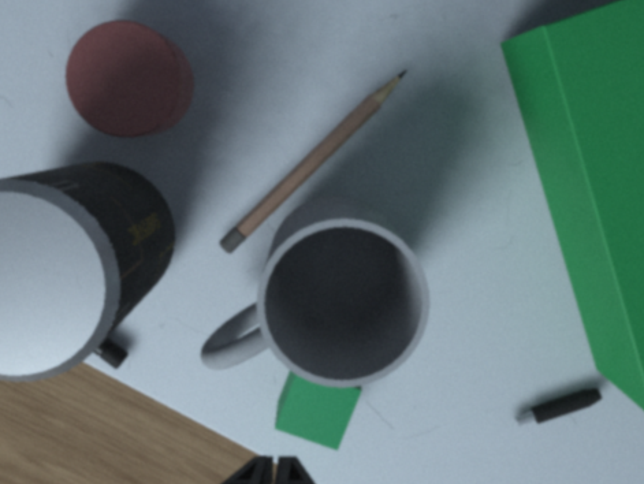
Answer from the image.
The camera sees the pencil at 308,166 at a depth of 34 centimeters.
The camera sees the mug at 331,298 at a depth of 35 centimeters.
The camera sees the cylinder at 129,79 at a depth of 30 centimeters.
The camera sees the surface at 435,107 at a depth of 34 centimeters.
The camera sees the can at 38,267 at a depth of 24 centimeters.
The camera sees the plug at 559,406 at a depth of 36 centimeters.
